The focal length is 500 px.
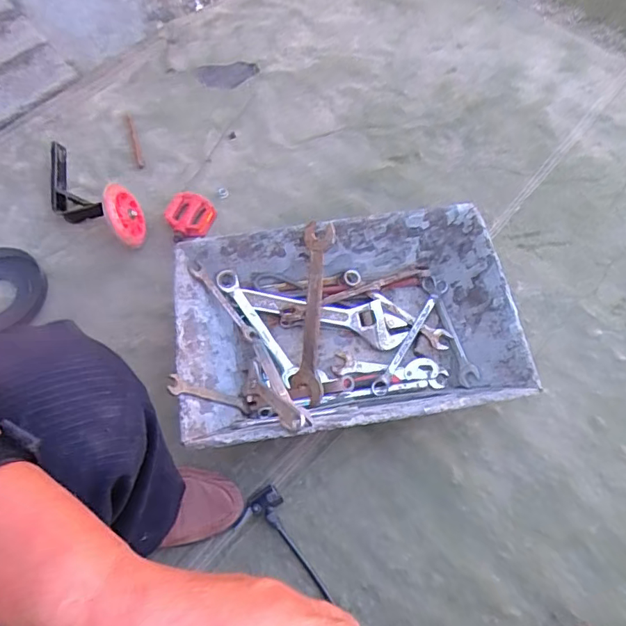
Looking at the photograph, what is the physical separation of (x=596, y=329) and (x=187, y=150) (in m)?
0.811

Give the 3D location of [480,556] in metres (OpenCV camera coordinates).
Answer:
(0.224, 0.325, 0.666)

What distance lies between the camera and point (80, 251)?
35.63 inches

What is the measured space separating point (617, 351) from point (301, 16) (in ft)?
2.870

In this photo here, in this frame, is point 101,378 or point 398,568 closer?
point 101,378

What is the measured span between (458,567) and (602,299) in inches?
18.83

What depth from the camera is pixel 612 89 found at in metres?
0.974

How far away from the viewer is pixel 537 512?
68.6cm

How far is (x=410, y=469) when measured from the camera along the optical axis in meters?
0.722

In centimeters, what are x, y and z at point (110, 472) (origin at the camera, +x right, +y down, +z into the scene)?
(-13.3, 10.5, 32.7)

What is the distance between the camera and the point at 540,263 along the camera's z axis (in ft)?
2.764

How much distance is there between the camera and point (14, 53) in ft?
3.605

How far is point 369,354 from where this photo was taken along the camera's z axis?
0.786 metres

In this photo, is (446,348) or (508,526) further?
(446,348)

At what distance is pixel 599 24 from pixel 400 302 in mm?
775

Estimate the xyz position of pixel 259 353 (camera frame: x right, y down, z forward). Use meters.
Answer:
(-0.082, 0.063, 0.767)

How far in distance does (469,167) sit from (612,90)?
1.136 feet

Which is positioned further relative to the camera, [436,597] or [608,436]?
[608,436]

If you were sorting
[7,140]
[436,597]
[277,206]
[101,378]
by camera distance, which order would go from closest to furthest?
[101,378]
[436,597]
[277,206]
[7,140]

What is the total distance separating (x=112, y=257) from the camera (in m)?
0.898

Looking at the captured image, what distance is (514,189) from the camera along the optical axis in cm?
89.3

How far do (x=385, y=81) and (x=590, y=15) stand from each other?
47.9 cm

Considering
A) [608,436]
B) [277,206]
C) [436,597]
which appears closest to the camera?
[436,597]
